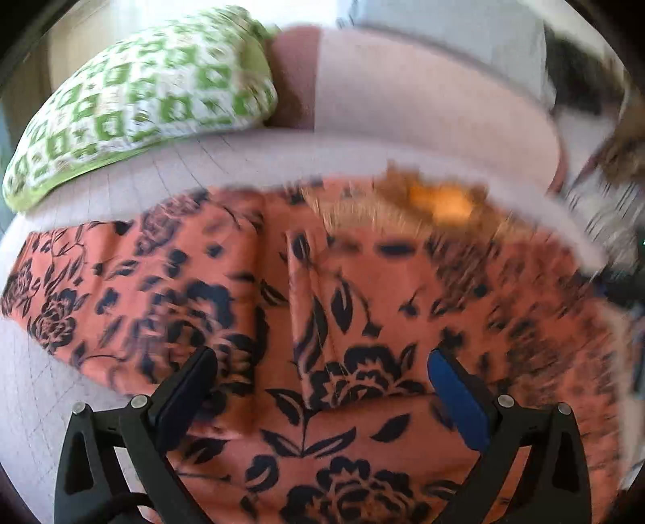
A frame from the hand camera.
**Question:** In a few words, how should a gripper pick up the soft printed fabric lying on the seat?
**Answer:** Pinch a raised fold, lift gently

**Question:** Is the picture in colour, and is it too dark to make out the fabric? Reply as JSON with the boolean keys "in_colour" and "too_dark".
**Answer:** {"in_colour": true, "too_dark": false}

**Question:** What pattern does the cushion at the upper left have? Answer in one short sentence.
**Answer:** It has a green and white checked pattern.

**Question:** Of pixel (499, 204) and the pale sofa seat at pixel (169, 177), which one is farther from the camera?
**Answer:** Pixel (499, 204).

